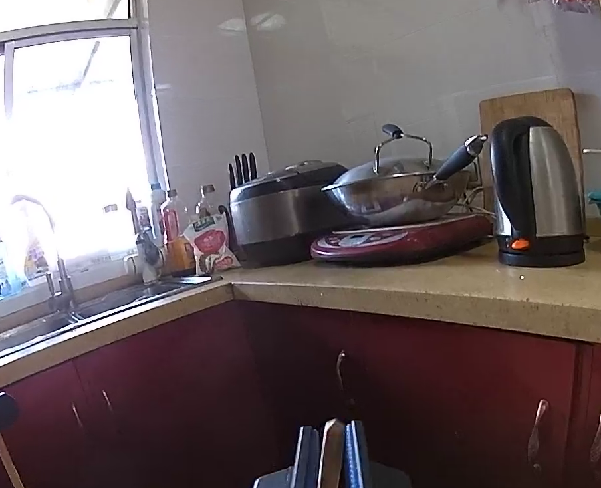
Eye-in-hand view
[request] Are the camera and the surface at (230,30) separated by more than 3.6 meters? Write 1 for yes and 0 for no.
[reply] 0
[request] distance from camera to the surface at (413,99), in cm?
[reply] I'd estimate 109.8 centimeters.
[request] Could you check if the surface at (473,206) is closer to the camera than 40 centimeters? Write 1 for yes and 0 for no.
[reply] 0
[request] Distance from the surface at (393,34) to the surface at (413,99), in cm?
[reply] Around 22.7 centimeters.
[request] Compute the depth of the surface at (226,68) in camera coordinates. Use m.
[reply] 1.585 meters or so.
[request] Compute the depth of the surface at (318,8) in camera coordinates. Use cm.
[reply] 131.1 centimeters, roughly.
